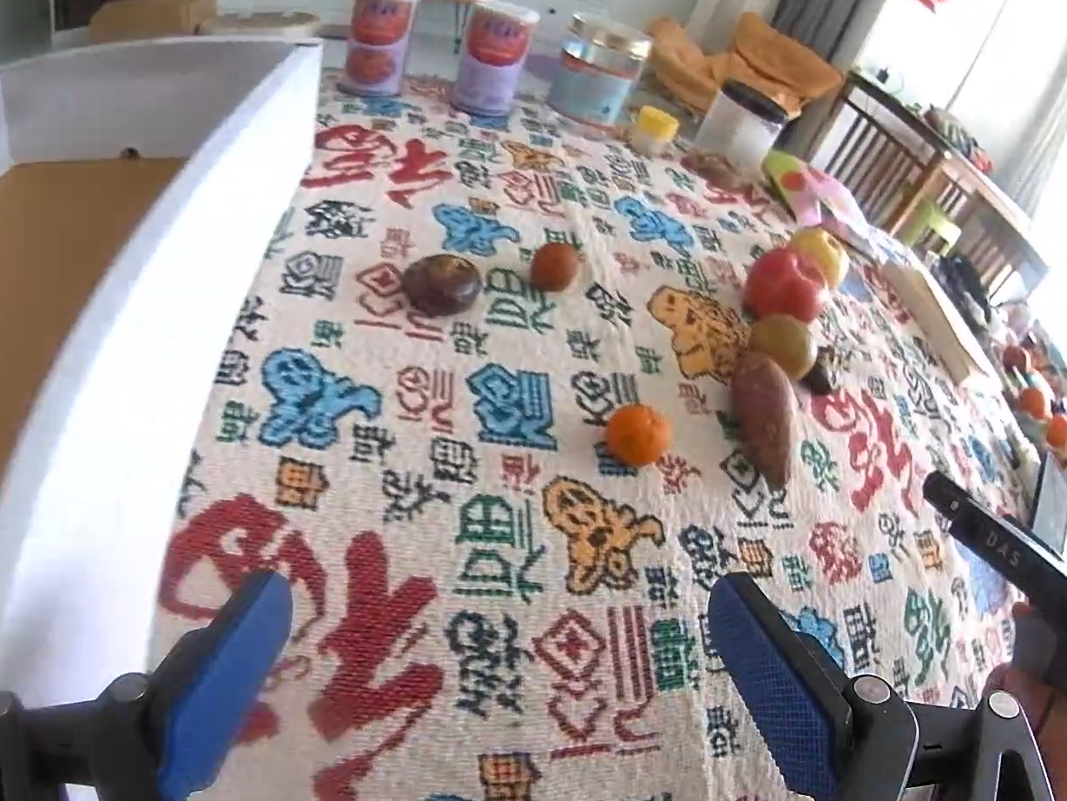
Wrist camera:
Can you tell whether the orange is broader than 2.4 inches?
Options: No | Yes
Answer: No
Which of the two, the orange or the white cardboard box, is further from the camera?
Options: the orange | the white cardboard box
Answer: the orange
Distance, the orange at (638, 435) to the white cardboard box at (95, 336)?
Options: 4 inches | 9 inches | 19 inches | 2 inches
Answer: 9 inches
